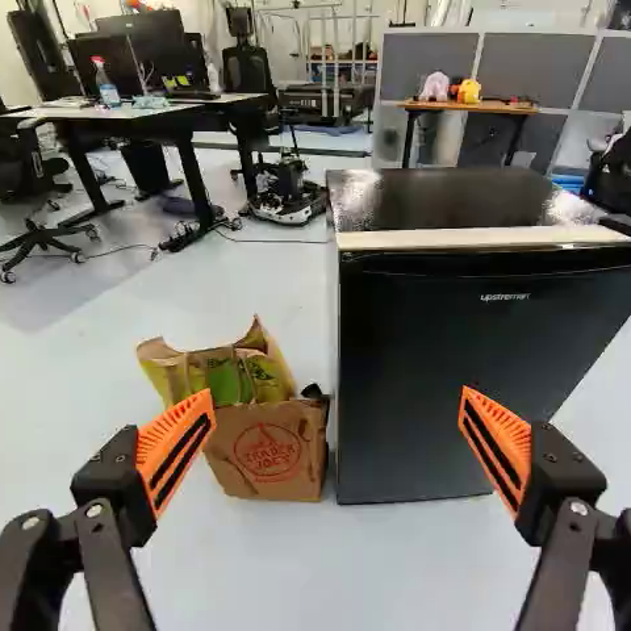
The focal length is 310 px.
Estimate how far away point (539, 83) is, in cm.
246.6
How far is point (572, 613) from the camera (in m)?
0.076
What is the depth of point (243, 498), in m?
0.916
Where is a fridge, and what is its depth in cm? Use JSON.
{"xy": [485, 279], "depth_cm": 41.7}
